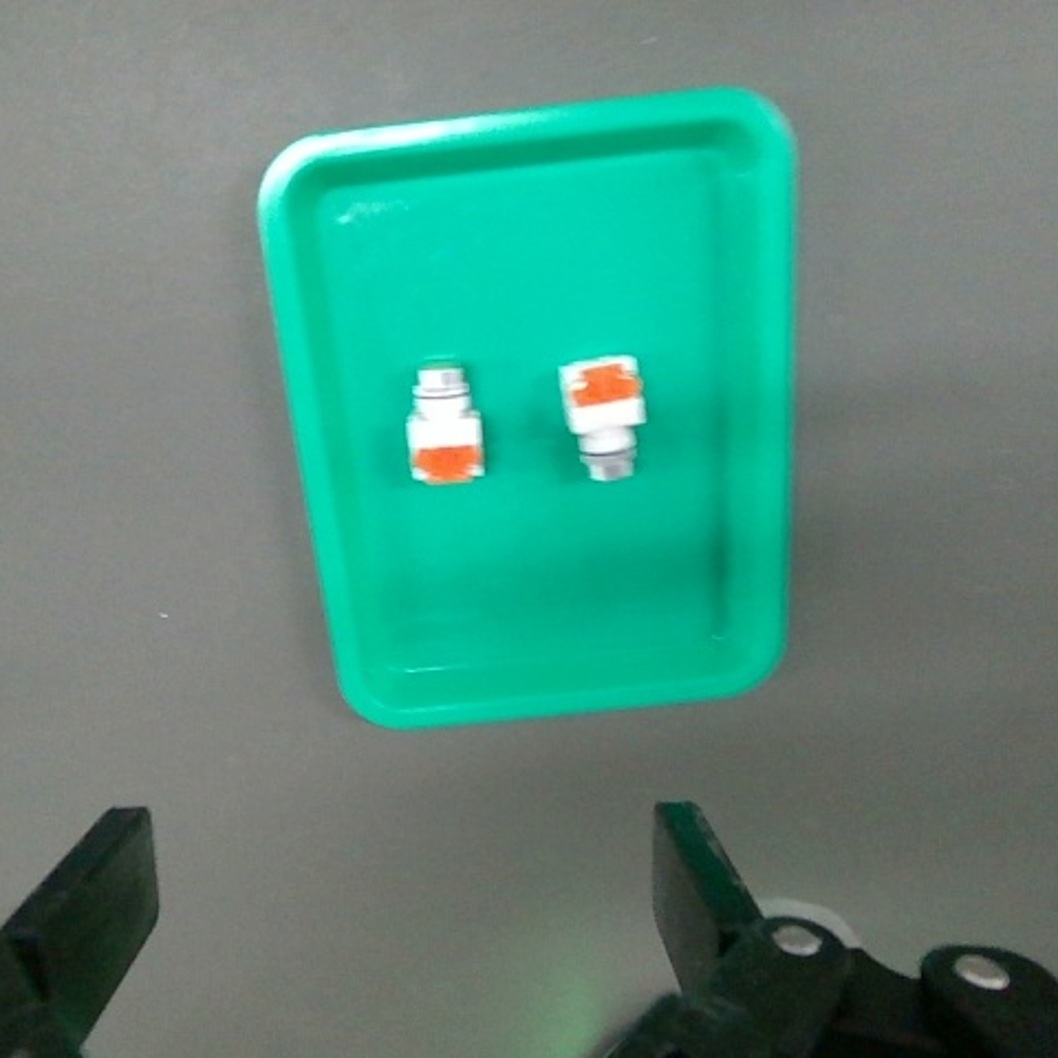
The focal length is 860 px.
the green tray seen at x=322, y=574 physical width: 265 mm.
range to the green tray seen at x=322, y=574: 483 mm.
